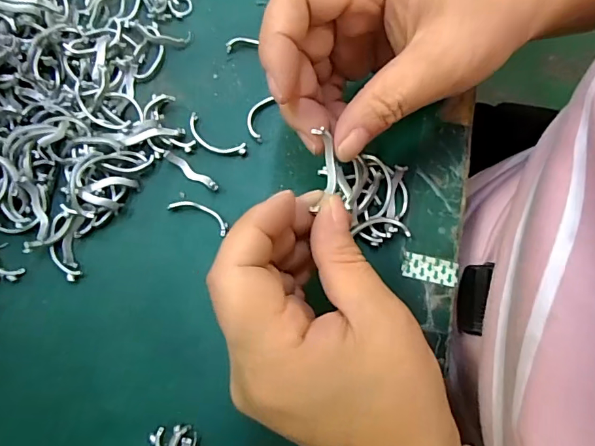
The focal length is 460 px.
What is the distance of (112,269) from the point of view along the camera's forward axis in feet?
0.768

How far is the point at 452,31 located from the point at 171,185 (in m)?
0.152

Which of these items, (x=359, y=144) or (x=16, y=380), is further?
(x=16, y=380)

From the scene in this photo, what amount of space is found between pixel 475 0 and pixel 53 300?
0.233 metres

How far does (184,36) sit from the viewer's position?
10.38 inches

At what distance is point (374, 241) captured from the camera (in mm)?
232

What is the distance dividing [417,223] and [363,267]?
0.077 metres

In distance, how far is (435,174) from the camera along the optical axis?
0.805 ft

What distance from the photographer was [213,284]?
0.153m

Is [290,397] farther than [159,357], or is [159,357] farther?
[159,357]

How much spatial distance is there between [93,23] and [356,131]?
176mm

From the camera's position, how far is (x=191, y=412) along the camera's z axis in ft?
0.709

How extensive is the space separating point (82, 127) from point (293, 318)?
16.5 cm

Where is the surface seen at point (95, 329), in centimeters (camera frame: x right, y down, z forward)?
(-10.0, 5.3, 22.7)

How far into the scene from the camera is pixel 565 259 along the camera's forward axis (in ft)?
0.533

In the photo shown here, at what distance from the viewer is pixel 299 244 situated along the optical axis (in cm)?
19.2

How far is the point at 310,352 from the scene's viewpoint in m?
0.146

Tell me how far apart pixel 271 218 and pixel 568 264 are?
10.5 cm

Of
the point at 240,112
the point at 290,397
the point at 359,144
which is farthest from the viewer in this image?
the point at 240,112

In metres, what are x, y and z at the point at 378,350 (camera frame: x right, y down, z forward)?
(0.027, 0.043, 0.154)

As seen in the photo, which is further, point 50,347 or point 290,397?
point 50,347

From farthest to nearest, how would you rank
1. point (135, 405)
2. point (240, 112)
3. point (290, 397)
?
point (240, 112), point (135, 405), point (290, 397)

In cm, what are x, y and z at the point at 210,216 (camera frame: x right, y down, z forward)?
(-4.5, -0.3, 23.8)
